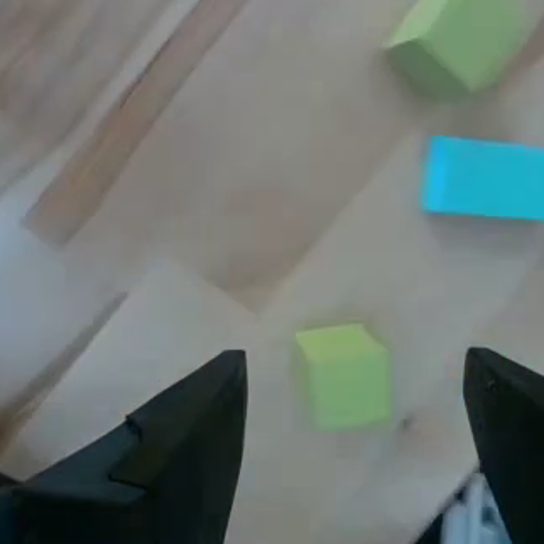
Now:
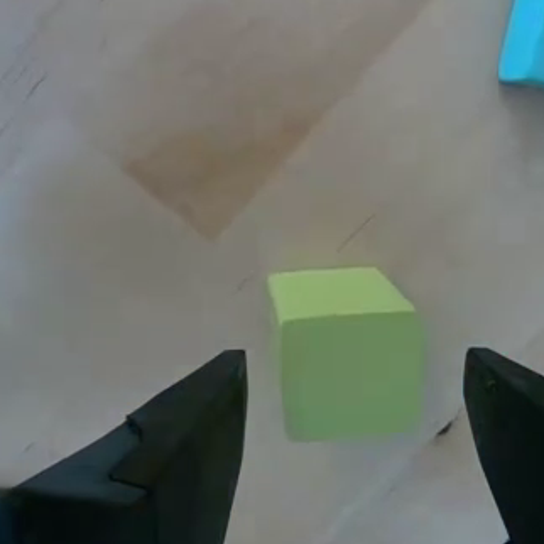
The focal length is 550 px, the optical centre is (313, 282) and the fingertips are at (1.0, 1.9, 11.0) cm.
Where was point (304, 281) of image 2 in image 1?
[318, 335]
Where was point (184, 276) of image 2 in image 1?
[242, 339]
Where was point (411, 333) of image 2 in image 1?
[386, 364]
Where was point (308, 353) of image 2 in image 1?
[323, 380]
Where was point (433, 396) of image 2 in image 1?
[398, 400]
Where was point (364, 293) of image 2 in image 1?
[355, 340]
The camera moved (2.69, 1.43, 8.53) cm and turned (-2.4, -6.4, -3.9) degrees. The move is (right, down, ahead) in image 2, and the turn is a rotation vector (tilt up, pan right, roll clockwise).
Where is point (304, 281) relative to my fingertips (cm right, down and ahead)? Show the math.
Same point in image 1: (318, 335)
Lens distortion: small
Corrected for the turn = (318, 335) rotated by (2.4, 6.4, 3.9) degrees = (377, 314)
Disparity in x = 377 - 304 = 73 px
Pixels from centre = 377 - 313 = 64 px
Depth = (focal length * move right - pixels from centre * move ahead) / disparity = (550 * 2.69 - 64 * 8.53) / 73 = (1479.5 - 545.92) / 73 = 933.58 / 73 = 12.8 cm
Right of the camera = (x - centre x) * depth / focal length = (304 - 313) * 12.8 / 550 = -0.2 cm
Down from the camera = (y - centre y) * depth / focal length = (281 - 282) * 12.8 / 550 = 0.0 cm
Offset = (right, down, depth) - fingertips = (-0.2, 0.0, 12.8) - (1.0, 1.9, 11.0) = (-1.2, -1.9, 1.8) cm
Between the fingers? no
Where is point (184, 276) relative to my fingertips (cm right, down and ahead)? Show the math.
Same point in image 1: (242, 339)
Lens distortion: small
Corrected for the turn = (242, 339) rotated by (2.4, 6.4, 3.9) degrees = (301, 313)
Disparity in x = 301 - 184 = 117 px
Pixels from centre = 301 - 313 = -12 px
Depth = (focal length * move right - pixels from centre * move ahead) / disparity = (550 * 2.69 - (-12) * 8.53) / 117 = (1479.5 - (-102.36)) / 117 = 1581.86 / 117 = 13.5 cm
Right of the camera = (x - centre x) * depth / focal length = (184 - 313) * 13.5 / 550 = -3.2 cm
Down from the camera = (y - centre y) * depth / focal length = (276 - 282) * 13.5 / 550 = -0.1 cm
Offset = (right, down, depth) - fingertips = (-3.2, -0.1, 13.5) - (1.0, 1.9, 11.0) = (-4.2, -2.0, 2.5) cm
Between the fingers? no
